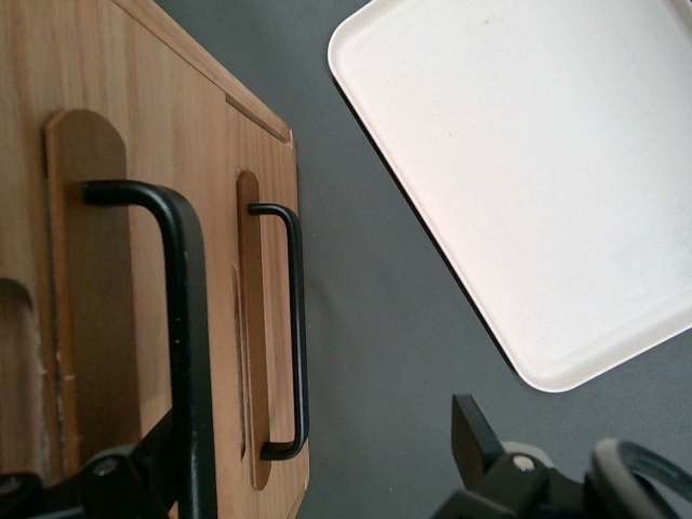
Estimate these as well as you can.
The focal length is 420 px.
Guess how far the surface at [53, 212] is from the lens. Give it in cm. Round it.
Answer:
About 11 cm.
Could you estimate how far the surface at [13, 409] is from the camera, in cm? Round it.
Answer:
Somewhere near 10 cm.
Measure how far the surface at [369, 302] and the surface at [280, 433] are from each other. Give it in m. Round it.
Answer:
Looks like 0.14 m.
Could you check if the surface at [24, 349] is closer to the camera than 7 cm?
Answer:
no
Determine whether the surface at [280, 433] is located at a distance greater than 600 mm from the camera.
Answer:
no
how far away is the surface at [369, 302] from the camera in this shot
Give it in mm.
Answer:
The surface at [369, 302] sits about 390 mm away.
